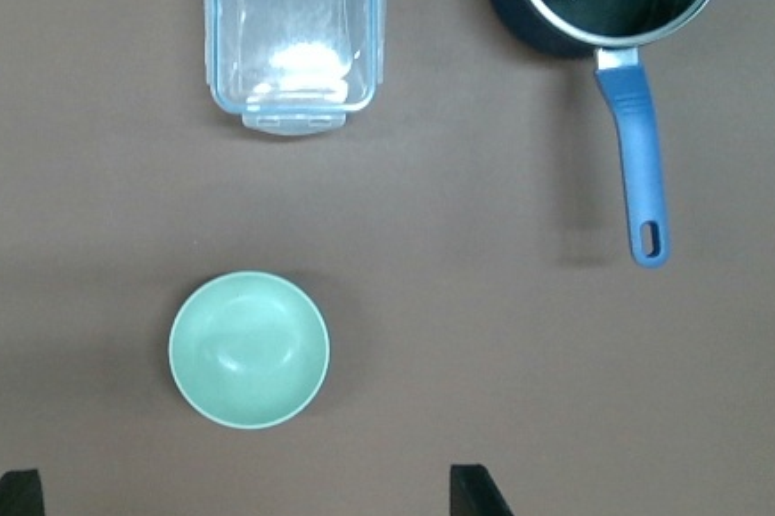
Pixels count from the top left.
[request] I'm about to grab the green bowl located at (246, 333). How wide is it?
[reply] 13.7 cm
